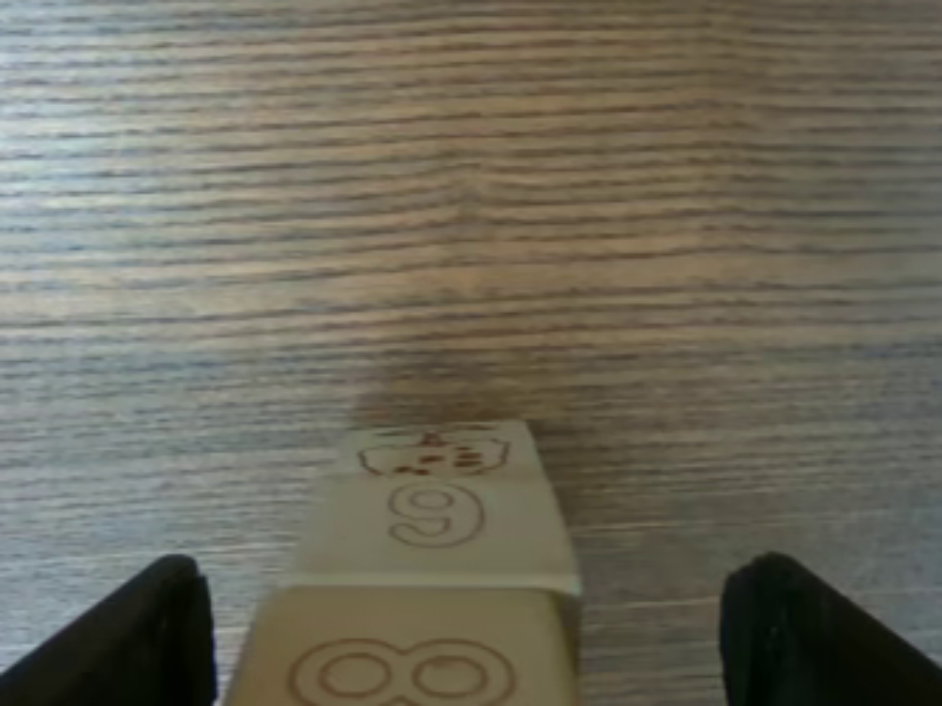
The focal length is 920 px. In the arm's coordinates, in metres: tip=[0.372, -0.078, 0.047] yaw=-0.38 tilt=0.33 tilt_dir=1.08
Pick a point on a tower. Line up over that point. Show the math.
Tower: at (428, 679)
Going straight down, the gripper lands at: (473, 604)
Offset right in the image: about -0.004 m
Offset up in the image: about 0.001 m
Image right, in the arm's axes = (cos(yaw), sin(yaw)) = (cos(-0.38), sin(-0.38)) = (0.929, -0.371)
Image up, in the arm's axes = (-sin(yaw), cos(yaw)) = (0.371, 0.929)
Move = offset right * image right + offset up * image up = -0.004 * (0.929, -0.371) + 0.001 * (0.371, 0.929) = (-0.003, 0.002) m
Target = tip + move = (0.372, -0.078) + (-0.003, 0.002) = (0.369, -0.076) m
Length of the move = sqrt((-0.003)^2 + 0.002^2) = 0.004 m
Lined up before the move (within 0.02 m)? 0.004 < 0.02, so yes
